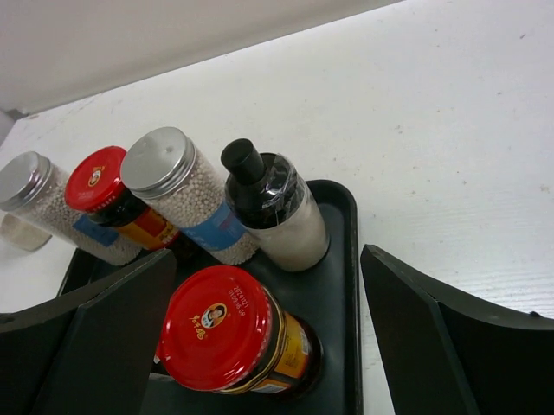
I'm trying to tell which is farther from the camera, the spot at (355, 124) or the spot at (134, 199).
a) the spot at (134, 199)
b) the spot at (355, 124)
b
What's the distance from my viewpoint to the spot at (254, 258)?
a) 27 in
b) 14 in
b
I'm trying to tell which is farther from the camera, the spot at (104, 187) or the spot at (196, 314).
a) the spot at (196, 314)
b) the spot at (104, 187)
b
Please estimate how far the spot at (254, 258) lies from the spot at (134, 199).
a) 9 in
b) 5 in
b
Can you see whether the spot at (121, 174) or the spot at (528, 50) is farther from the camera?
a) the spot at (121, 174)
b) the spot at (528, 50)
b
